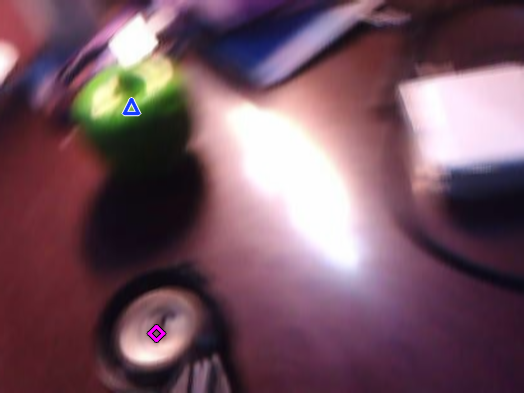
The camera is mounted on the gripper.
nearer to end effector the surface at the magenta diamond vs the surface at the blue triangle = surface at the magenta diamond
